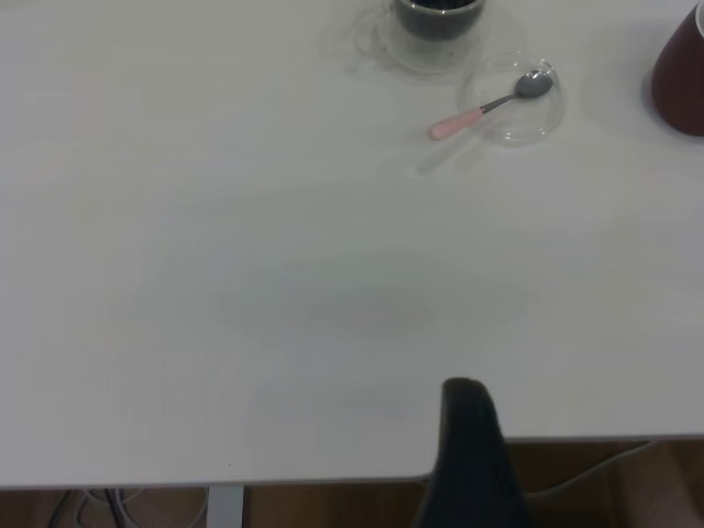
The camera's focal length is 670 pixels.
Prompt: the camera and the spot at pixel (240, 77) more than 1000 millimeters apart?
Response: No

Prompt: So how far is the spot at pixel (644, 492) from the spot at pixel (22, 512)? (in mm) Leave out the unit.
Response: 1079

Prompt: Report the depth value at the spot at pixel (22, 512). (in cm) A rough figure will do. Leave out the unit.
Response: 118

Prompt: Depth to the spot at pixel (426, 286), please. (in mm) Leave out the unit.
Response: 509

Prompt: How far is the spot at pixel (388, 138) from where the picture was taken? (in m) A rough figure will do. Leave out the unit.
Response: 0.57

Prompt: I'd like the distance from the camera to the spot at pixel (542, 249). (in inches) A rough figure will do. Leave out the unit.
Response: 21

